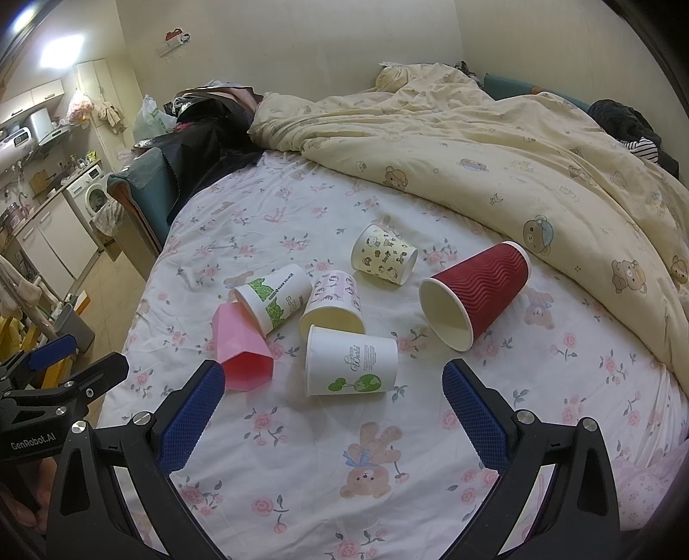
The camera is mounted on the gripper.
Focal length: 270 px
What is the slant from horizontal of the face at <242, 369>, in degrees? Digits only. 87
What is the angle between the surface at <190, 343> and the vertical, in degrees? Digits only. 90
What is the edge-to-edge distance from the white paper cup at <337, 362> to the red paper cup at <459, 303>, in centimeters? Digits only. 6.1
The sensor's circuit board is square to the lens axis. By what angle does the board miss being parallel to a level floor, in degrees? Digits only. 45
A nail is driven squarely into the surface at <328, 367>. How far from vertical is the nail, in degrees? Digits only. 40
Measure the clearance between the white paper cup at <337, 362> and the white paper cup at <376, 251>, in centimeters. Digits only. 10.2
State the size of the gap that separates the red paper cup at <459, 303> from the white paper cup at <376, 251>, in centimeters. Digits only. 4.2
